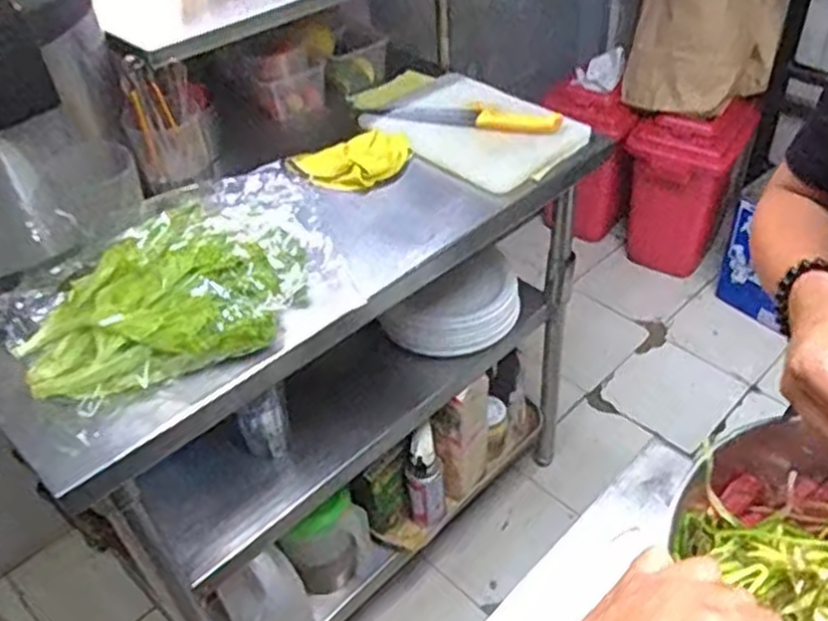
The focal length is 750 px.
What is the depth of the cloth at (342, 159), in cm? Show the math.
Opposite edges: (300, 174), (407, 138)
True size ≈ 16.5 cm
Size in pixels = √((407 − 300)² + (174 − 138)²) = 113 px
Depth = focal length × true size / size in pixels = 750 × 16.5 / 113 = 109.5 cm
